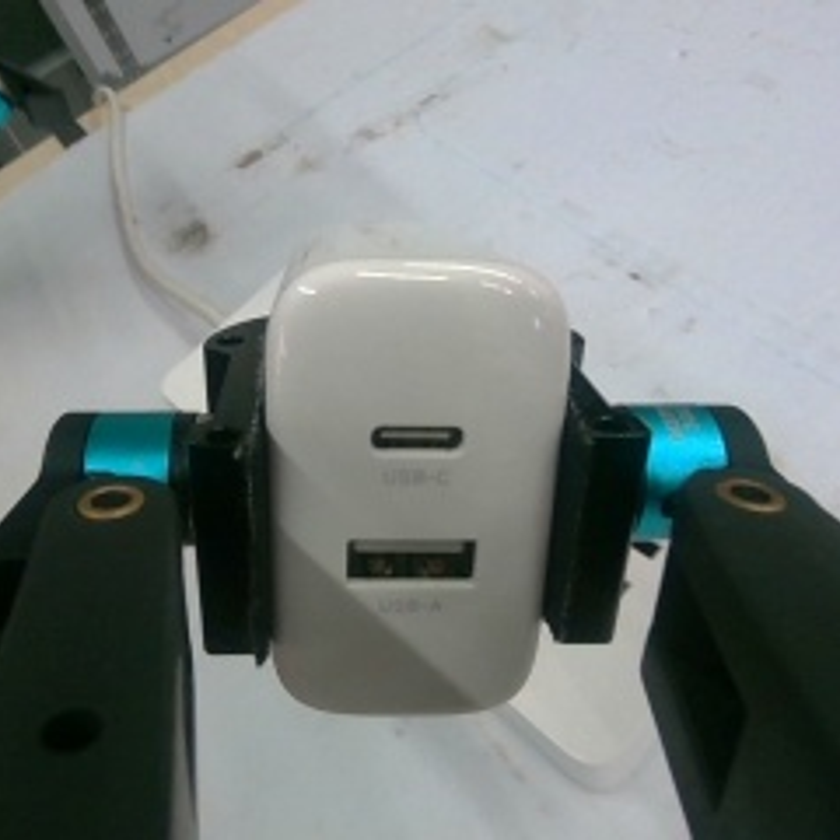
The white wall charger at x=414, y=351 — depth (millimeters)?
About 87 millimeters from the camera.
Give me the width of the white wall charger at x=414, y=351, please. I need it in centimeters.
I'd put it at 3.4 centimeters.
